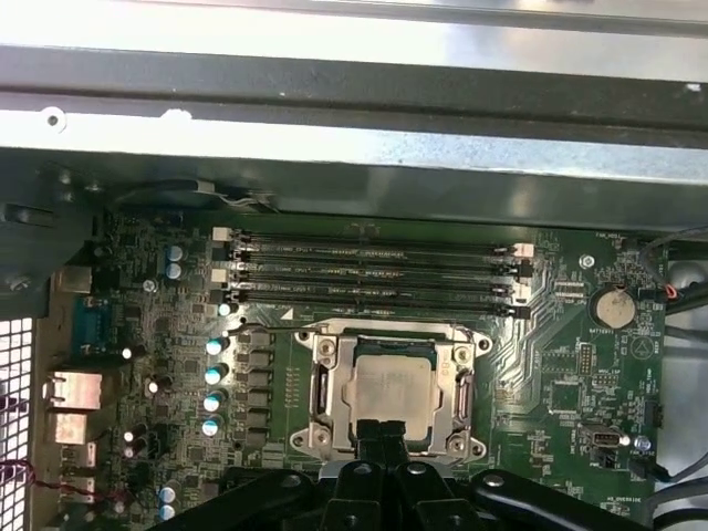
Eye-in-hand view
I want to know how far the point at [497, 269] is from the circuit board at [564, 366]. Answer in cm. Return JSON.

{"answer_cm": 6.4}

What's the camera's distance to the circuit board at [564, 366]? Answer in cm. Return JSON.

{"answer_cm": 22.9}

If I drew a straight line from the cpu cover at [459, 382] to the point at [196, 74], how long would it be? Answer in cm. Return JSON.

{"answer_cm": 19.1}

